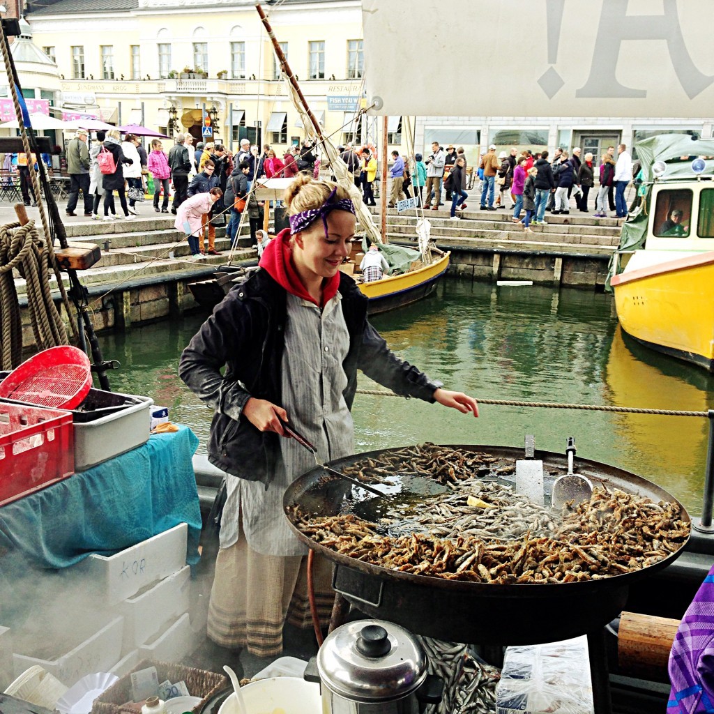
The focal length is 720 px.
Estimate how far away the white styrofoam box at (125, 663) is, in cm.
303.3
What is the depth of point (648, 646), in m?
2.66
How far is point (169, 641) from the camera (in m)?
3.15
